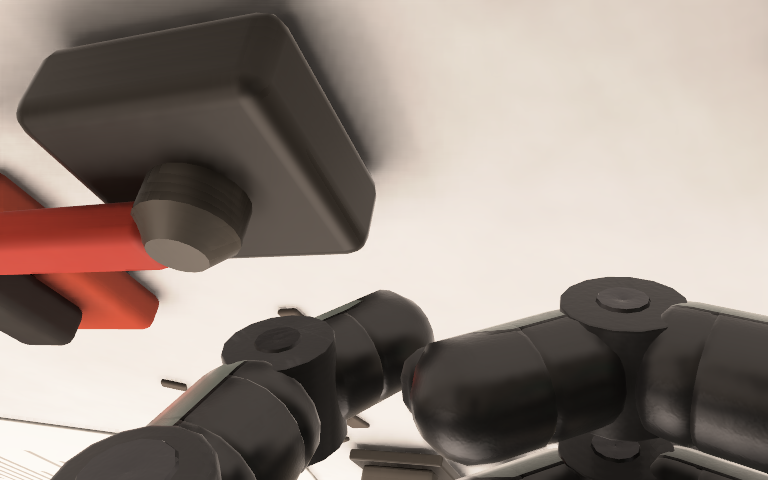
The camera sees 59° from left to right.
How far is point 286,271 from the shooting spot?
268 millimetres

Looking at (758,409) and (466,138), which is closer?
(758,409)

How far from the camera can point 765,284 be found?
22.1 centimetres

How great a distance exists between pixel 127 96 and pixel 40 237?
5.0 centimetres

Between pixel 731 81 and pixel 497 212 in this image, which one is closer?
pixel 731 81

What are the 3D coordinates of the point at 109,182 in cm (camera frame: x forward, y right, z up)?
(17.6, -7.1, 1.5)

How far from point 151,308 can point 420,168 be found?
16.2 centimetres

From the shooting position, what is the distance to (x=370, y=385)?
112mm

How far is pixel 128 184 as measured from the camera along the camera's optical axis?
176 mm

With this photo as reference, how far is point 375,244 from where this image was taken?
23.9cm

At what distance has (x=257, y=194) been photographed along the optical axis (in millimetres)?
170

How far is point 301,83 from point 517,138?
0.06 meters

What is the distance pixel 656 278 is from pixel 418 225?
83 millimetres

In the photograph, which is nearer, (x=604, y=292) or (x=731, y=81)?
(x=604, y=292)

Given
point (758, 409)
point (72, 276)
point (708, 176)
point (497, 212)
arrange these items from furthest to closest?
point (72, 276) > point (497, 212) > point (708, 176) > point (758, 409)

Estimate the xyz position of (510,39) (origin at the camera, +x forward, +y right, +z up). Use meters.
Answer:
(0.153, 0.028, 0.045)

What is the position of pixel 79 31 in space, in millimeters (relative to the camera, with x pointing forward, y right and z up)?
(172, -77, 53)

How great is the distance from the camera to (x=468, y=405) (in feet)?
0.25

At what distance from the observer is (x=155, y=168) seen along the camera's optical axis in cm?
16.5

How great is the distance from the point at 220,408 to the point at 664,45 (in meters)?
0.12

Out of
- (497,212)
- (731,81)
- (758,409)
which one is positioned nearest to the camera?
(758,409)

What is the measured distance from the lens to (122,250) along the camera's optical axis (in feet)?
0.55

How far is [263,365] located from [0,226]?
4.64 inches
